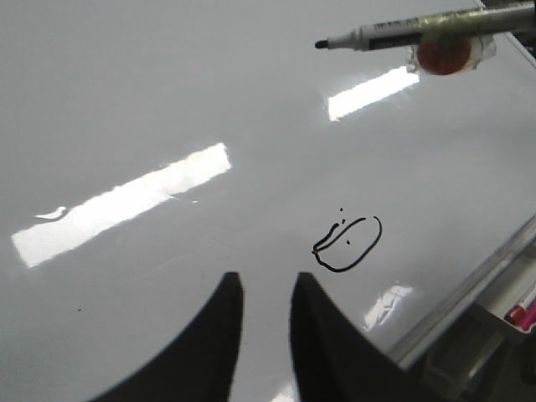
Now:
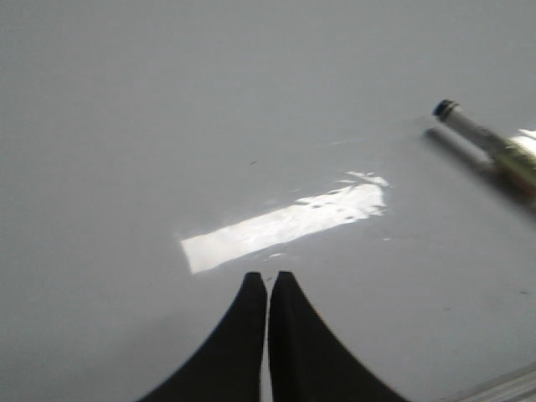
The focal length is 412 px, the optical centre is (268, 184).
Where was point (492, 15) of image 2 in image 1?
[288, 92]
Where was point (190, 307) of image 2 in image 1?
out of view
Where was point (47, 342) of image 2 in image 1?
out of view
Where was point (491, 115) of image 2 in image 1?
[288, 204]
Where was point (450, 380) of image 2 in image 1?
out of view
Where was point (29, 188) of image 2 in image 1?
out of view
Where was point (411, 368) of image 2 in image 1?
out of view
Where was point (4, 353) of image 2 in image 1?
out of view
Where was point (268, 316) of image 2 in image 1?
on the gripper
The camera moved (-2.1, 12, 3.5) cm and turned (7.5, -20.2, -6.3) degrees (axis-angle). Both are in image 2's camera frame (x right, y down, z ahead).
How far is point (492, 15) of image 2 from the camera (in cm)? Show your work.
Match in image 1: (288, 92)
Lens distortion: small
With the camera's turn undone = (288, 92) rotated by (-7.5, 20.2, 6.3) degrees = (449, 154)
Parallax in y = 154 - 15 = 139 px
Pixels from centre = 154 - 184 = -30 px
Depth = (focal length * move down - pixels from centre * move ahead) / parallax = (412 * 12 - (-30) * 3.5) / 139 = (4944 - (-105)) / 139 = 5049 / 139 = 36.3 cm
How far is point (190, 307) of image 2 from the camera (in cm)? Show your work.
Match in image 1: out of view, so can't triangulate
Depth ≈ 19.6 cm
